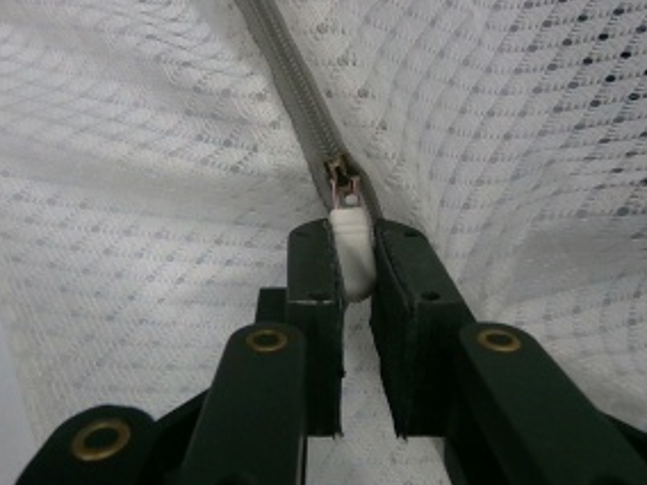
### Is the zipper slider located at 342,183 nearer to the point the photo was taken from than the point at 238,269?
Yes.

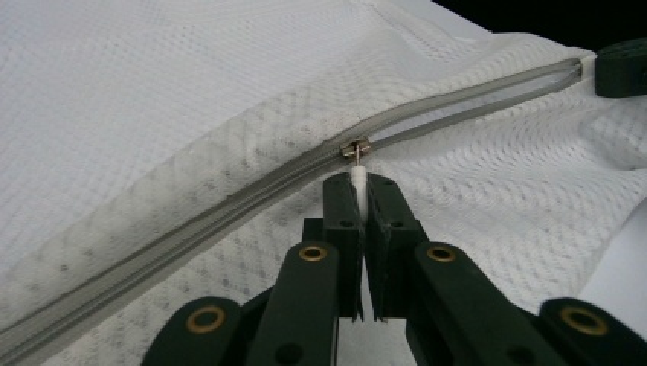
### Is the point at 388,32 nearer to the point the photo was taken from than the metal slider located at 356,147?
No.

